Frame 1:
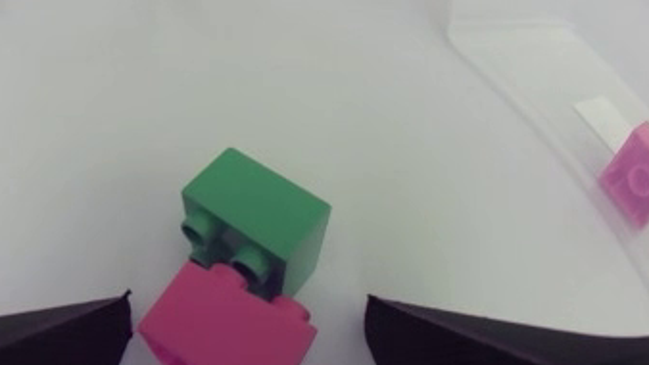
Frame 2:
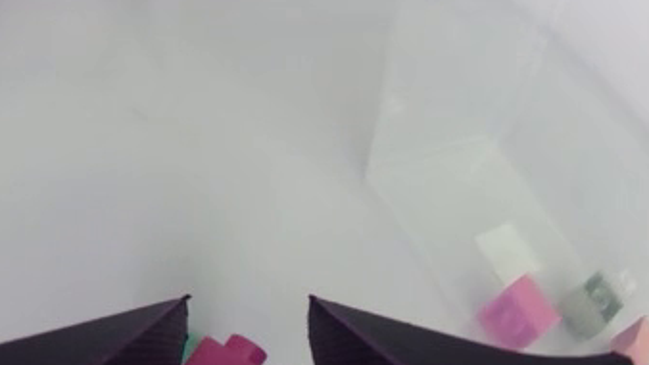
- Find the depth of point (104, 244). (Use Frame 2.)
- 20.4 centimetres.
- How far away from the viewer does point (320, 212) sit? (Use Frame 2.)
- 25.0 centimetres.
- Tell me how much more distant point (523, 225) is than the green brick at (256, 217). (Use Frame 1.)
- 5.1 centimetres.
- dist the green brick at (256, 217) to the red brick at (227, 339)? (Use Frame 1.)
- 3.0 centimetres.
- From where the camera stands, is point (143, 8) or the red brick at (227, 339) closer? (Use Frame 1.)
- The red brick at (227, 339).
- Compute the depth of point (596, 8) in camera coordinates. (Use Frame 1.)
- 25.1 centimetres.
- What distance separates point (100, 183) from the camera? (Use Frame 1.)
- 13.8 centimetres.
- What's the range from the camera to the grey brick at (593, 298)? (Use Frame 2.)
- 21.9 centimetres.
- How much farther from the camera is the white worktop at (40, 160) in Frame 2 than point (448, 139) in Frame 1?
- 5.5 centimetres.
